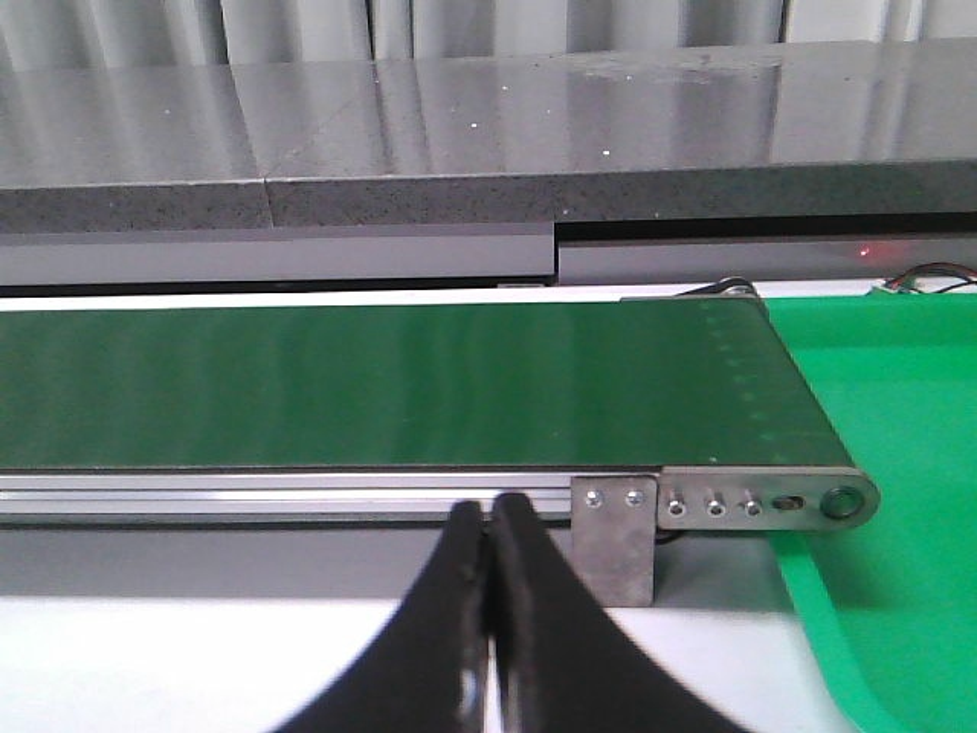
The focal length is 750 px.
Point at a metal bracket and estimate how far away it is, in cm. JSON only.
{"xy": [615, 507], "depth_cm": 29.7}
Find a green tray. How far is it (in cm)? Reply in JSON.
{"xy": [883, 591], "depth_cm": 31.8}
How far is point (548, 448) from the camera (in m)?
0.30
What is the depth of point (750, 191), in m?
0.55
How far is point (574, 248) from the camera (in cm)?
60.4
